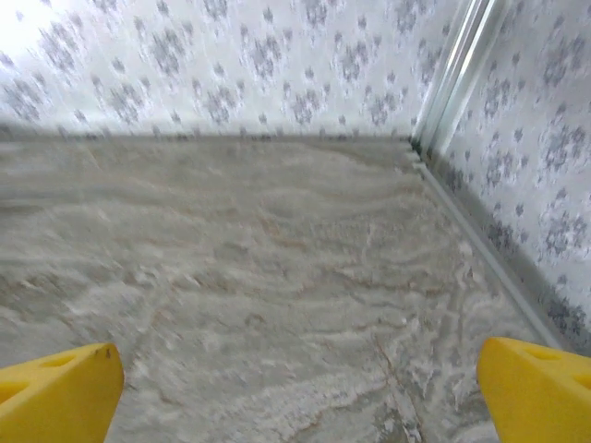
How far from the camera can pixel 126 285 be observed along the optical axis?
29.5 cm

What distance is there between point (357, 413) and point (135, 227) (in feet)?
0.829

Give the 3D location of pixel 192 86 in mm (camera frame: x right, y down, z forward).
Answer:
(-131, -171, 452)

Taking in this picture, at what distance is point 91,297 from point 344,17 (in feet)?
1.331

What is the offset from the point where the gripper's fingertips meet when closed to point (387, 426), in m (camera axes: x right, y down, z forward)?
(0.059, 0.101, 0.144)

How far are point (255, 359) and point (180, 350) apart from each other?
0.179 ft

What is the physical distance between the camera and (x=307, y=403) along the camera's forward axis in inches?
9.56

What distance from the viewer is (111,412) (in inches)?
3.54

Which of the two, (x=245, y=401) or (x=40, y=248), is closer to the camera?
(x=245, y=401)

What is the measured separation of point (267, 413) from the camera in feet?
0.773

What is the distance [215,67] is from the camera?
17.45 inches

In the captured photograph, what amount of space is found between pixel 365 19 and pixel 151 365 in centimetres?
43.6

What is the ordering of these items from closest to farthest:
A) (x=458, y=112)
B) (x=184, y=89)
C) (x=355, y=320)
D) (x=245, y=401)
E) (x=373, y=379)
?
(x=245, y=401)
(x=373, y=379)
(x=355, y=320)
(x=184, y=89)
(x=458, y=112)

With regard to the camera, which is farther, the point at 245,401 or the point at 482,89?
the point at 482,89

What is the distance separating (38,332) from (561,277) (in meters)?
0.475

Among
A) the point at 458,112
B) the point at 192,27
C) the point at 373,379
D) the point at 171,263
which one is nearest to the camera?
the point at 373,379

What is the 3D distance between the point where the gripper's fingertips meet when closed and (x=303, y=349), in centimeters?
18.8

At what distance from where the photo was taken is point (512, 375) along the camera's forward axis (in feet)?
0.265

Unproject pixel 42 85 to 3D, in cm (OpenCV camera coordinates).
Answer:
(-29.9, -16.1, 41.9)

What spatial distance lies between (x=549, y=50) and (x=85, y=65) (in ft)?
1.672

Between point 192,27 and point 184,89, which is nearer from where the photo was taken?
point 192,27

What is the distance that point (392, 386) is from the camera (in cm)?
25.8

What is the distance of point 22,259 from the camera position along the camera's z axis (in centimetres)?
30.2

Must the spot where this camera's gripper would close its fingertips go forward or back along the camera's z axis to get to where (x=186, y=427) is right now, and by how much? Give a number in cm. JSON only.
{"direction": "forward", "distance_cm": 13.0}

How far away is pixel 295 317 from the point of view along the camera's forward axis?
292 mm

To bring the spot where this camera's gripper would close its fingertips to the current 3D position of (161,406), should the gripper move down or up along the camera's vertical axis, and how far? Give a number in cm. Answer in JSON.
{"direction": "down", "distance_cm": 8.4}

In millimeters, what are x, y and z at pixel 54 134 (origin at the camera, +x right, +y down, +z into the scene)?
(-312, -113, 458)
